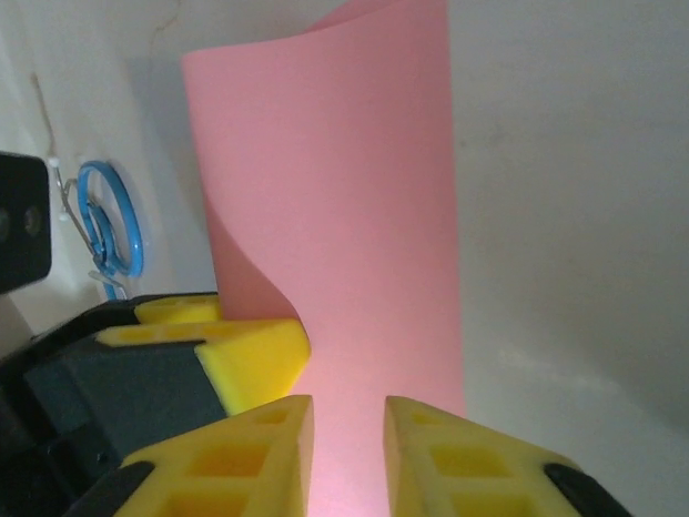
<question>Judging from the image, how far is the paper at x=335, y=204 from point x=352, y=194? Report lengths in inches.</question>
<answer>~0.4 in.</answer>
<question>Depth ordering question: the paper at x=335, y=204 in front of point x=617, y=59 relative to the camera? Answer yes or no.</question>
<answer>No.</answer>
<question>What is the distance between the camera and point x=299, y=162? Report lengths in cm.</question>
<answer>~15.0 cm.</answer>
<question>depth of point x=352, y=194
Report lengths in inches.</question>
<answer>~5.4 in.</answer>
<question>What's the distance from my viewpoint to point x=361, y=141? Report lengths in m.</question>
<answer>~0.127 m.</answer>
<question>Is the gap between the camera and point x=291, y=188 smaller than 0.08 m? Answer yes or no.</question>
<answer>No.</answer>
